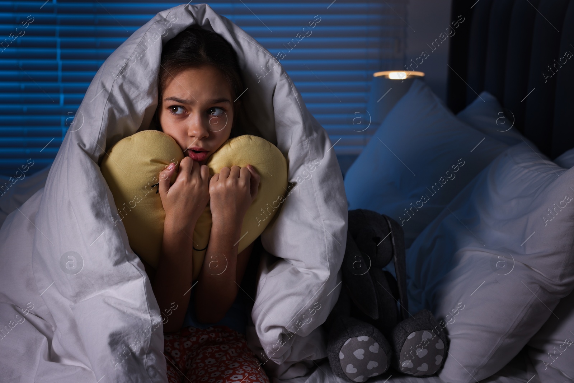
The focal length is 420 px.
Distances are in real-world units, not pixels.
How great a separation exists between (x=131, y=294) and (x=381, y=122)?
5.85 ft

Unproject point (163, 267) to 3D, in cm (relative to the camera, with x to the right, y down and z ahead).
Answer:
(-24, 15, 82)

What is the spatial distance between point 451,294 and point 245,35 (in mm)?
727

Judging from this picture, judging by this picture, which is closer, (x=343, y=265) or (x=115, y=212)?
(x=115, y=212)

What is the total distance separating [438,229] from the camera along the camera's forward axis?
3.75ft

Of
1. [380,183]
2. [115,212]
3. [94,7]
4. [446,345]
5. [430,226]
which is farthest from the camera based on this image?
[94,7]

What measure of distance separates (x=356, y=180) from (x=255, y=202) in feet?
2.74

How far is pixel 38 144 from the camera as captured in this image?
6.84 feet

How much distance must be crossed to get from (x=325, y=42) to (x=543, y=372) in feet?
5.90

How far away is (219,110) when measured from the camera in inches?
34.2

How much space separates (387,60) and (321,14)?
0.42 metres

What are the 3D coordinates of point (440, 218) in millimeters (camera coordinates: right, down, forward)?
(432, 76, 1186)

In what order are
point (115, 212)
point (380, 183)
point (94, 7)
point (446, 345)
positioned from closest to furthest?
point (115, 212)
point (446, 345)
point (380, 183)
point (94, 7)

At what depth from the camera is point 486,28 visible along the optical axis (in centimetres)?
175

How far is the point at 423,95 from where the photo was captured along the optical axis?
5.44 feet

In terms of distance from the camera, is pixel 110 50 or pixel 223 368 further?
pixel 110 50

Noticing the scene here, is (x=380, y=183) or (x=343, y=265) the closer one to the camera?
(x=343, y=265)

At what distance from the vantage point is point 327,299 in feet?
2.74

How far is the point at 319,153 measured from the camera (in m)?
0.86

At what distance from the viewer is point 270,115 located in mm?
943

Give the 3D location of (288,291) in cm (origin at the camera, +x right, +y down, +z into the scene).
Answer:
(0, 19, 80)

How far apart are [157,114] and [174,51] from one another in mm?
135

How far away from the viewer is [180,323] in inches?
34.3
